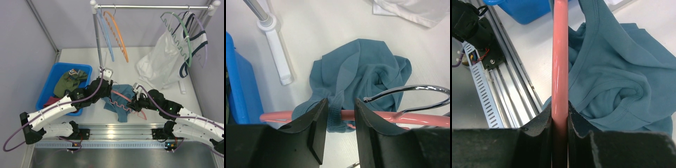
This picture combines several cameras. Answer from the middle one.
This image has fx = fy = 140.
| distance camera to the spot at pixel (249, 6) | 12.0 in |
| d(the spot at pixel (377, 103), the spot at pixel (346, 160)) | 6.6 in |
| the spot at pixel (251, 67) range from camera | 14.7 in |
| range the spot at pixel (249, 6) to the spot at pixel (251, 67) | 6.0 in |
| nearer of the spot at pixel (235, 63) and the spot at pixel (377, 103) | the spot at pixel (235, 63) |
